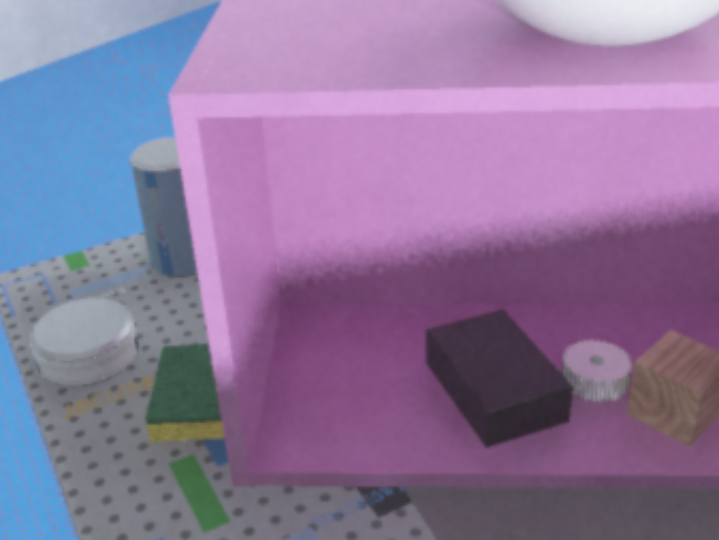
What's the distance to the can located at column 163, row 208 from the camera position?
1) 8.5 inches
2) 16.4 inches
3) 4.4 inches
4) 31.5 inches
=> 4)
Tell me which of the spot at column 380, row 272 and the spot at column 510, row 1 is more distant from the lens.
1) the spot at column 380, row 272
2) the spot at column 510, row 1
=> 1)
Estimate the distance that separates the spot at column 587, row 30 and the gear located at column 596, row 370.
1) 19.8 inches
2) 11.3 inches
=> 2)
